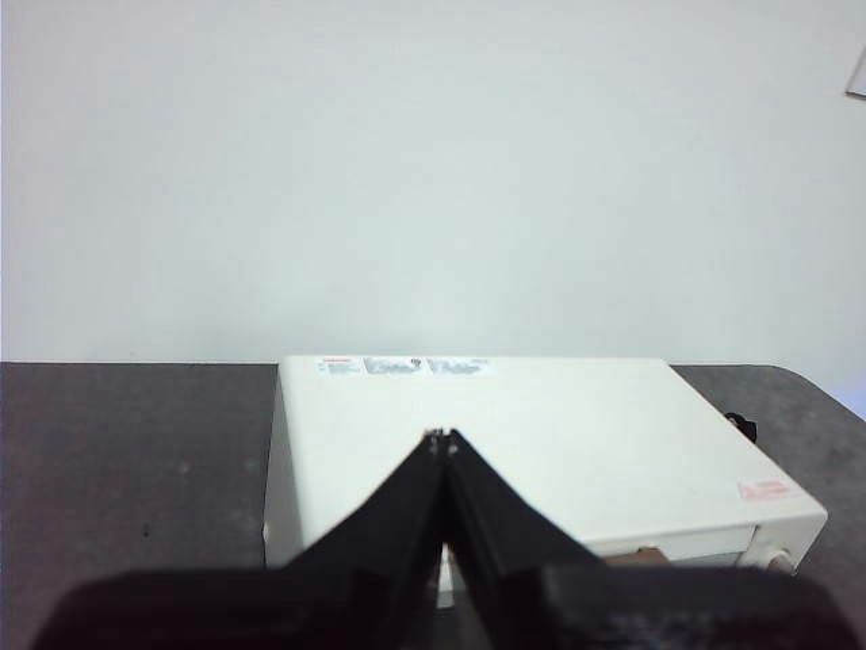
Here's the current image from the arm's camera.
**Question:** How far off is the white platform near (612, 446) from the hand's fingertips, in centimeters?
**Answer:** Close to 34.1 centimeters.

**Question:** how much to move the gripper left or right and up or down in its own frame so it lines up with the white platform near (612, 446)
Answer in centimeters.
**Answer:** Move 11.9 centimeters right and 16.2 centimeters down.

